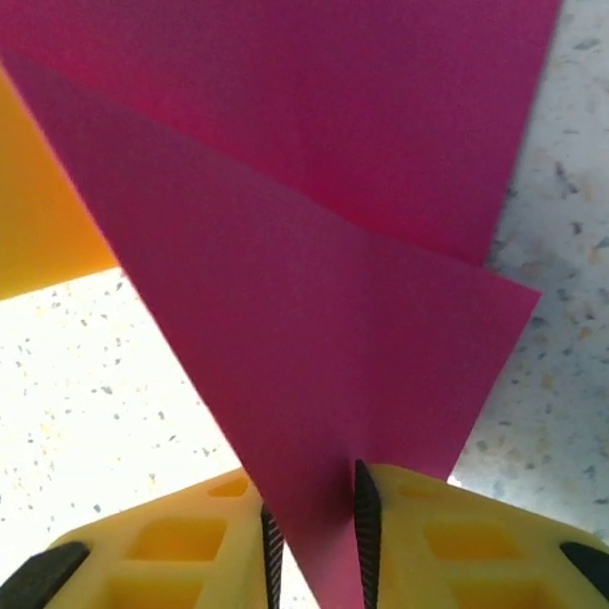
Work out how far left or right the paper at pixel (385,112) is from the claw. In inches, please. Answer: 0.5 in right
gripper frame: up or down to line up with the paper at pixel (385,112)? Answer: up
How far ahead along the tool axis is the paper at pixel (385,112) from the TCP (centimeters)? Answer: 3.3 cm
